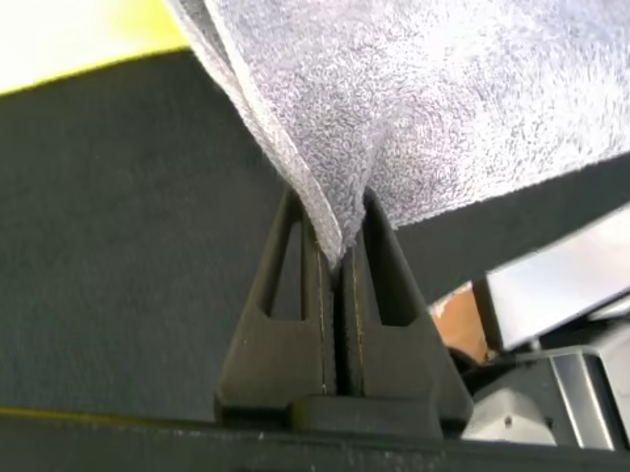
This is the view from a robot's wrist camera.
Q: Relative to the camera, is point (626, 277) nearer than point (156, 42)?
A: No
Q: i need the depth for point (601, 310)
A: 40.6 cm
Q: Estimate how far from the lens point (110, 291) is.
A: 22.5 cm
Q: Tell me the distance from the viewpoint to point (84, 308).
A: 22.0 cm
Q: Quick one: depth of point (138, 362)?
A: 23.6 cm
